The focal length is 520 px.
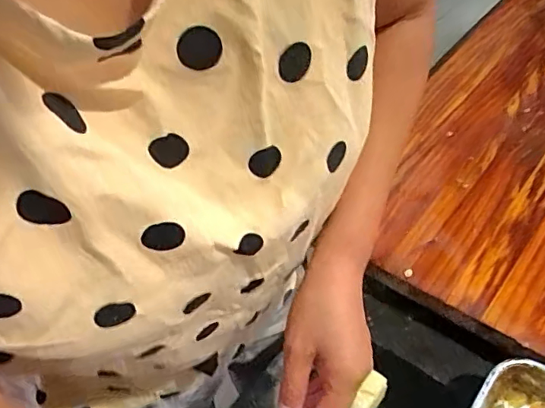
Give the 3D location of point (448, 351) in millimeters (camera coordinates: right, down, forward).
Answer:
(198, 166, 538)

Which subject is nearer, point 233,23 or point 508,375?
point 233,23

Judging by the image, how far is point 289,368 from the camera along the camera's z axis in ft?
1.18

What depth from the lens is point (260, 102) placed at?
0.27m

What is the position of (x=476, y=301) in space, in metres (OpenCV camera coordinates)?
(0.220, 0.105, 0.519)

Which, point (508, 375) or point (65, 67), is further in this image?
point (508, 375)

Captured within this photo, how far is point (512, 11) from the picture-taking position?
91.4cm

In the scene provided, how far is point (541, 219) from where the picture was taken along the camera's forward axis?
0.59 metres

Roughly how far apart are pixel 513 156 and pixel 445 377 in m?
0.33

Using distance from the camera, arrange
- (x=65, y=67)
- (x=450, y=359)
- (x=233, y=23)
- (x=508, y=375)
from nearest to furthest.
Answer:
(x=65, y=67) → (x=233, y=23) → (x=508, y=375) → (x=450, y=359)

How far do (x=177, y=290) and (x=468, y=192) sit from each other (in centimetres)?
46.6

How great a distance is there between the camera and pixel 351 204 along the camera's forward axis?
14.68 inches

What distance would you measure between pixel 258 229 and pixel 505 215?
0.43m

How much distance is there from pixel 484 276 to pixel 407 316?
101mm

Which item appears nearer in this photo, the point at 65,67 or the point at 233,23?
the point at 65,67

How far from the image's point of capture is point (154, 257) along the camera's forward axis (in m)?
0.26

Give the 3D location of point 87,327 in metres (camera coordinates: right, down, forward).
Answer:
(-0.089, 0.062, 0.258)

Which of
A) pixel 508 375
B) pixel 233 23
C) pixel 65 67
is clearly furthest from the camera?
pixel 508 375

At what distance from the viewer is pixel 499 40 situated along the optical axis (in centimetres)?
87.0

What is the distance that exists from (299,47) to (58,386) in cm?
35.7

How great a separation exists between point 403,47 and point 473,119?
40.9 centimetres

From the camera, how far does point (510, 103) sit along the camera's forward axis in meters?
0.76

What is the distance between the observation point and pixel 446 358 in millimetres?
531
